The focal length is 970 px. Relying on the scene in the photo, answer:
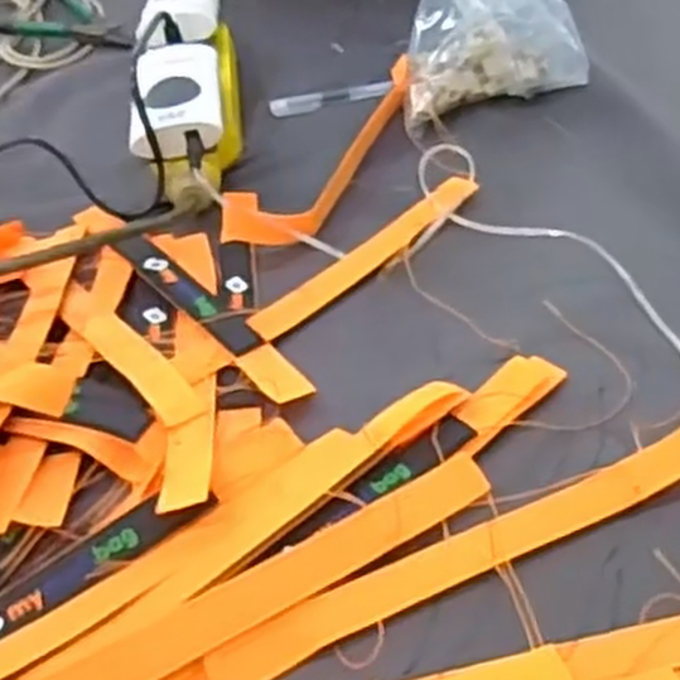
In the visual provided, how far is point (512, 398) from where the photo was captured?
1.422 ft

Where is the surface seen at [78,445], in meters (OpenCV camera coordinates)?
(-0.114, 0.046, 0.448)

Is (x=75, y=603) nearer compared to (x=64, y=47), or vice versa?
(x=75, y=603)

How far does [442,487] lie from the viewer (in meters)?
0.401

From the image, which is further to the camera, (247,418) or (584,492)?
(247,418)

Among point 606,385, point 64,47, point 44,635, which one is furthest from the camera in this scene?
point 64,47

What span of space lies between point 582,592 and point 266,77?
46.8 centimetres

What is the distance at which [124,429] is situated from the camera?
448mm

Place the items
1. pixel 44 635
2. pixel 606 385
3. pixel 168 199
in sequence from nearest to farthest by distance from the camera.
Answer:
pixel 44 635
pixel 606 385
pixel 168 199

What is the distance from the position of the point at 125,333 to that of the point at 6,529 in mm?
115

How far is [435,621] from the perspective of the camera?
0.367 metres

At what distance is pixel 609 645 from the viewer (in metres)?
0.340

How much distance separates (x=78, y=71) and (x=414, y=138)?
0.282 metres

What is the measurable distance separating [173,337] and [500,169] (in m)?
0.223

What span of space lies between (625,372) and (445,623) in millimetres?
150

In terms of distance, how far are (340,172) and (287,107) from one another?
0.354 feet

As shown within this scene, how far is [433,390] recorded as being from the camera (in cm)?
44.2

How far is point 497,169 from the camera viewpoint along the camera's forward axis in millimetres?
585

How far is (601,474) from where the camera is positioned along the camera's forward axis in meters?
0.393

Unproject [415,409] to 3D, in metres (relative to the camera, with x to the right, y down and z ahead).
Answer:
(0.034, 0.030, 0.432)

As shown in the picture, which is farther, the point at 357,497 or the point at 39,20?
the point at 39,20

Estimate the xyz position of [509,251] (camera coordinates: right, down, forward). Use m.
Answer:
(0.089, -0.046, 0.499)

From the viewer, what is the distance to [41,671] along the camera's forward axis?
374 millimetres
